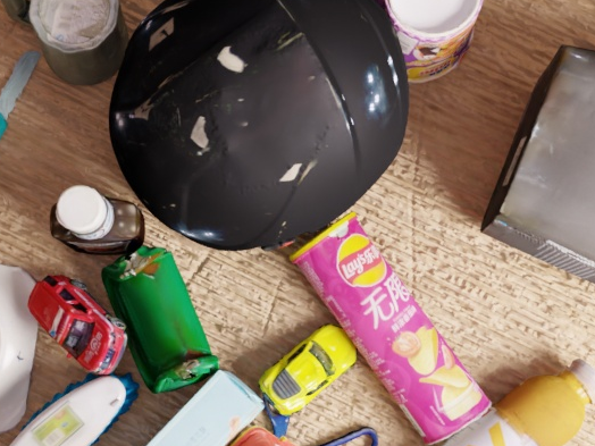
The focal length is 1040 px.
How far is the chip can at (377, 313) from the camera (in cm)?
93.4
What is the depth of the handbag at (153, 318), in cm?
92.2
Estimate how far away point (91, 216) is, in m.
0.866
